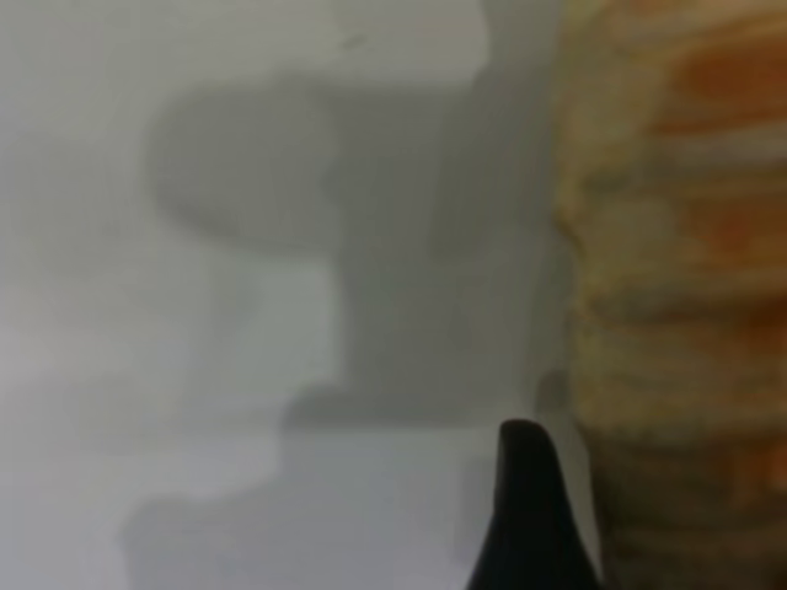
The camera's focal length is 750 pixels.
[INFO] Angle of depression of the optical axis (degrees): 83
